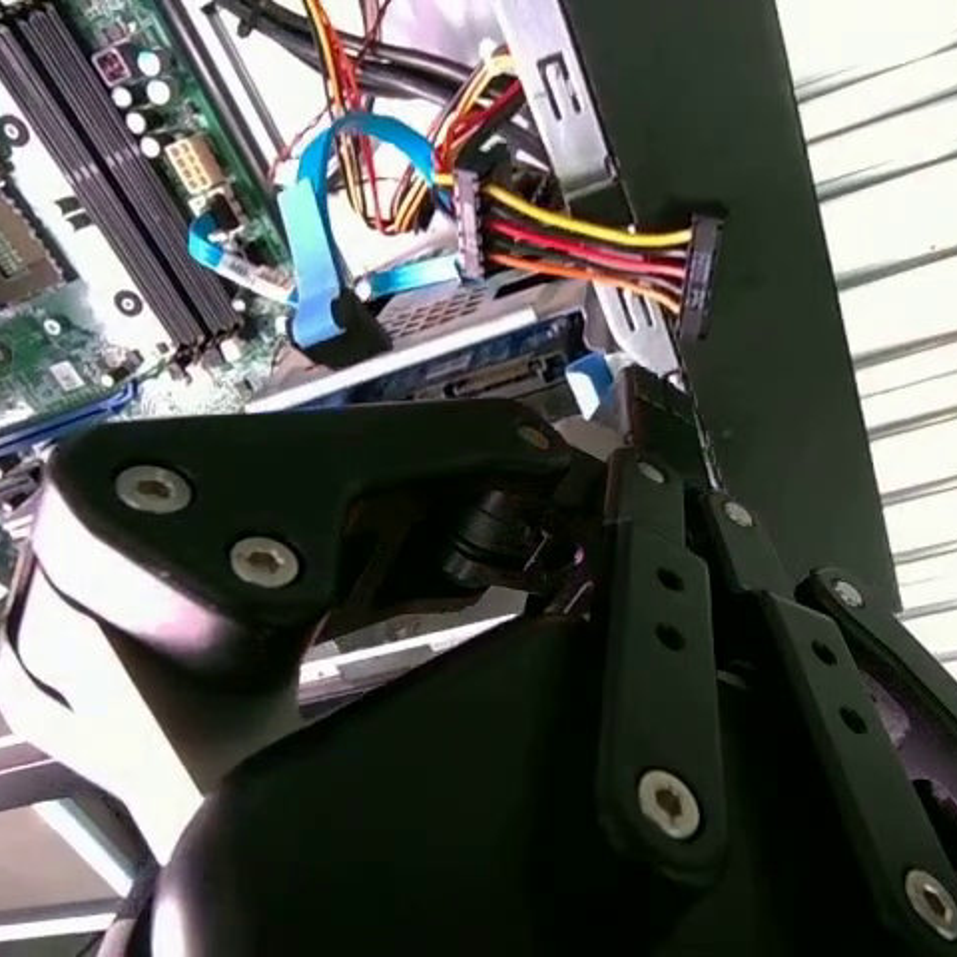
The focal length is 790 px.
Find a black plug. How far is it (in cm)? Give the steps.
Pixel: (700, 270)
Opposite edges: (691, 343), (708, 214)
Span in the image = sqrt((708 - 691)**2 + (343 - 214)**2) = 130 px
Actual span ~ 2.4 cm
Distance = focal length * actual span / span in the image = 790 * 2.4 / 130 = 14.6 cm
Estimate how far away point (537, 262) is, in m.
0.164
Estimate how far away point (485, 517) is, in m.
0.110
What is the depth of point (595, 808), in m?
0.062
